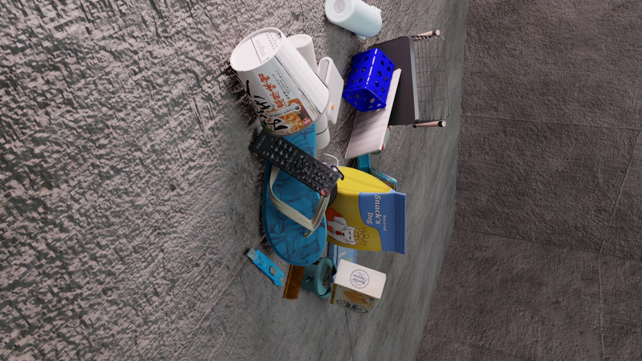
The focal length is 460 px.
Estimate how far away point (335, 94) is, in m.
0.920
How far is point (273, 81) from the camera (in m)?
0.625
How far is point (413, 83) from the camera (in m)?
1.100
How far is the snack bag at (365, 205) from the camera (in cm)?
99.1
